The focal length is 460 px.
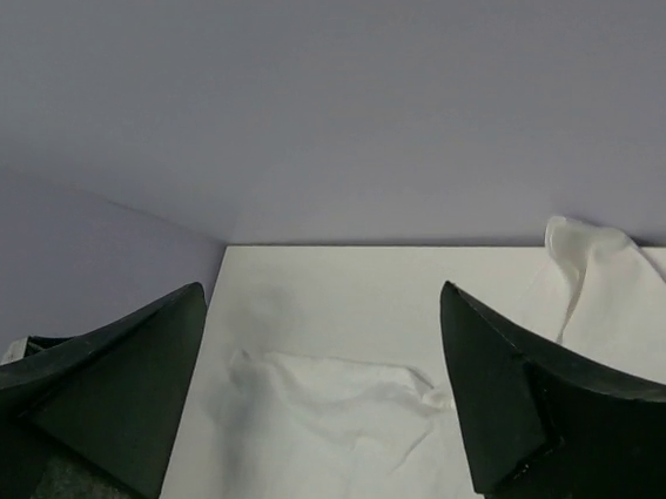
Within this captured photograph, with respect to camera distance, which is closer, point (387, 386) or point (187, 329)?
point (187, 329)

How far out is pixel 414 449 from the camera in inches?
15.14

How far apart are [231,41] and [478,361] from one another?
159 mm

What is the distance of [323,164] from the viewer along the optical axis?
314mm

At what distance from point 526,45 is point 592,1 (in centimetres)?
2.5

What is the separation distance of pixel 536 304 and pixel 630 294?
0.063m

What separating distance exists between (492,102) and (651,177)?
99 millimetres

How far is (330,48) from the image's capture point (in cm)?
17.8

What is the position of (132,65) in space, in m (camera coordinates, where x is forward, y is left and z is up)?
(0.240, 0.106, 0.097)

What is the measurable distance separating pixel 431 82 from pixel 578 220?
0.574 feet

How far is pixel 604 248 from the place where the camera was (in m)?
0.307

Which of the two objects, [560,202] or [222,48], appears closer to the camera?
[222,48]

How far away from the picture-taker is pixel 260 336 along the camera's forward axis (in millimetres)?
643

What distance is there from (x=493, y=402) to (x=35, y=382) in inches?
3.31

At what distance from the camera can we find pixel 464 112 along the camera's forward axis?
0.202 metres

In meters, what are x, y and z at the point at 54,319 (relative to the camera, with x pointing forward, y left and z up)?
(0.717, 0.432, -0.109)

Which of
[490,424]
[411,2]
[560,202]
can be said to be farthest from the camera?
[560,202]

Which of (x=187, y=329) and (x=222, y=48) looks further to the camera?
(x=222, y=48)

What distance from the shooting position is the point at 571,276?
0.319 m

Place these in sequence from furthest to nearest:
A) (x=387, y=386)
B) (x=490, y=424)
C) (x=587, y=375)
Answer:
(x=387, y=386) > (x=490, y=424) > (x=587, y=375)

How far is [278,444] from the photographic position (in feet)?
1.765

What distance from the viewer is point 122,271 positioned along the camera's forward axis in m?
0.775

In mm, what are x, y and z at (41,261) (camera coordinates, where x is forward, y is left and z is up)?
(706, 447, -18)
